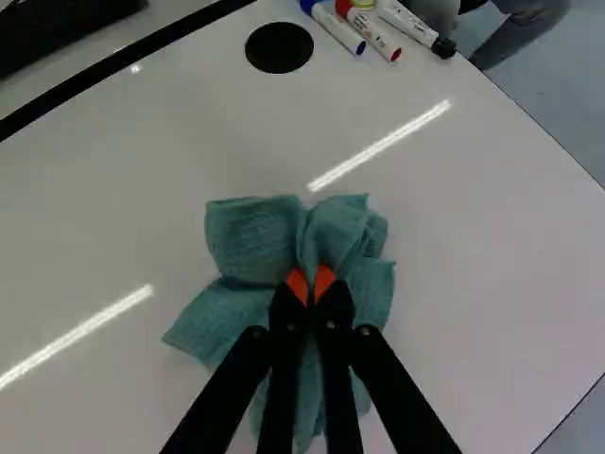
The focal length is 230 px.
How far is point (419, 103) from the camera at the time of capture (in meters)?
0.271

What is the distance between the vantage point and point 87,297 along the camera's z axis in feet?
0.715

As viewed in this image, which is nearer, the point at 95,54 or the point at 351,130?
the point at 351,130

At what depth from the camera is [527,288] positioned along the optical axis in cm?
21.5

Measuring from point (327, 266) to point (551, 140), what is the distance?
31.6 cm

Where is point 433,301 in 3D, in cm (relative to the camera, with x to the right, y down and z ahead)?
(11.6, 6.3, 21.4)

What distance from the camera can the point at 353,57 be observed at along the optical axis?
291 millimetres

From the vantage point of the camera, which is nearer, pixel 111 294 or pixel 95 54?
pixel 111 294

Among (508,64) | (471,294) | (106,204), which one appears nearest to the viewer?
(471,294)

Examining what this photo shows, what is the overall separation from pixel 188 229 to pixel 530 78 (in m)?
1.815

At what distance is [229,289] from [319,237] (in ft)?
0.304

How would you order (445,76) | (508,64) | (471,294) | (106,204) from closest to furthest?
(471,294), (106,204), (445,76), (508,64)

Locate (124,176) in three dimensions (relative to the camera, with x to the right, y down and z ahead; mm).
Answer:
(-209, -66, 251)

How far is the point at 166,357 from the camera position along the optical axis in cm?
20.5

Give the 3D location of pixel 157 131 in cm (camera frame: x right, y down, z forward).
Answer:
(-18.2, -12.2, 26.5)

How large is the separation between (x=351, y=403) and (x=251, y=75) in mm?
346

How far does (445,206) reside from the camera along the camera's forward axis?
0.779 feet

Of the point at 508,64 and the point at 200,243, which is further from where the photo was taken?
the point at 508,64

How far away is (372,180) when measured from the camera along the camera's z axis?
0.810ft

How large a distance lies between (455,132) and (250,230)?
258mm

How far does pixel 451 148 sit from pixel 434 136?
0.075ft

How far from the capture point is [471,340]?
0.205 m

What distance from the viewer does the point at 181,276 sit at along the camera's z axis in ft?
0.733
